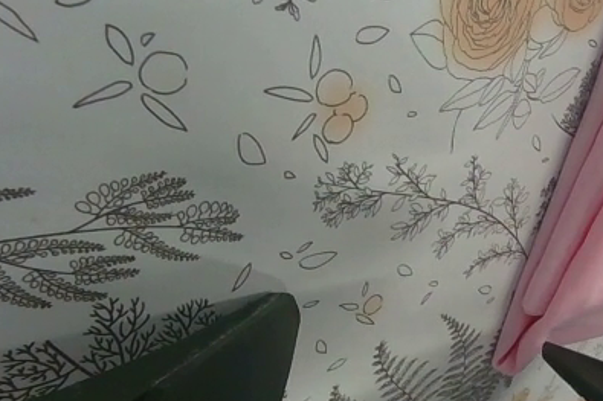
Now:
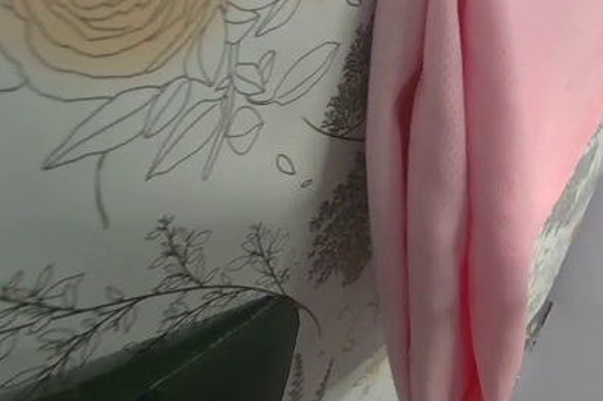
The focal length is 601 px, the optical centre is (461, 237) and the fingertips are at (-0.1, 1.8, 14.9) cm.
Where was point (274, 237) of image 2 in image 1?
[520, 191]
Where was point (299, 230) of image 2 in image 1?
[535, 193]
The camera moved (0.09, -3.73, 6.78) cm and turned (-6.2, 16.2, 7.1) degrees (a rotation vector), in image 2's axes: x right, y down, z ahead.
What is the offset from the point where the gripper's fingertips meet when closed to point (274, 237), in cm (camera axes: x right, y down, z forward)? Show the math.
In image 1: (520, 191)
Lens distortion: small
With the camera's turn undone = (520, 191) rotated by (6.2, -16.2, -7.1) degrees = (338, 127)
Shift in y = 127 - 237 = -110 px
Pixels from centre = 127 - 237 = -110 px
Depth = (focal length · move down - pixels from centre · move ahead) / shift = (601 · (-3.73) - (-110) · 6.78) / (-110) = (-2241.73 - (-745.8)) / (-110) = -1495.93 / (-110) = 13.6 cm
Right of the camera = (x - centre x) · depth / focal length = (274 - 461) · 13.6 / 601 = -4.2 cm
Down from the camera = (y - centre y) · depth / focal length = (237 - 237) · 13.6 / 601 = 0.0 cm
From the fingertips = (right, down, depth) - fingertips = (-4.2, 0.0, 13.6) - (-0.1, 1.8, 14.9) = (-4.1, -1.8, -1.3) cm
Between the fingers? no
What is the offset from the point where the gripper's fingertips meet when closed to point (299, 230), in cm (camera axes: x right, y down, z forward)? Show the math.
In image 1: (535, 193)
Lens distortion: small
With the camera's turn undone = (535, 193) rotated by (6.2, -16.2, -7.1) degrees = (354, 128)
Shift in y = 128 - 230 = -102 px
Pixels from centre = 128 - 237 = -109 px
Depth = (focal length · move down - pixels from centre · move ahead) / shift = (601 · (-3.73) - (-109) · 6.78) / (-102) = (-2241.73 - (-739.02)) / (-102) = -1502.71 / (-102) = 14.7 cm
Right of the camera = (x - centre x) · depth / focal length = (299 - 461) · 14.7 / 601 = -4.0 cm
Down from the camera = (y - centre y) · depth / focal length = (230 - 237) · 14.7 / 601 = -0.2 cm
From the fingertips = (right, down, depth) - fingertips = (-4.0, -0.2, 14.7) - (-0.1, 1.8, 14.9) = (-3.9, -2.0, -0.2) cm
Between the fingers? maybe
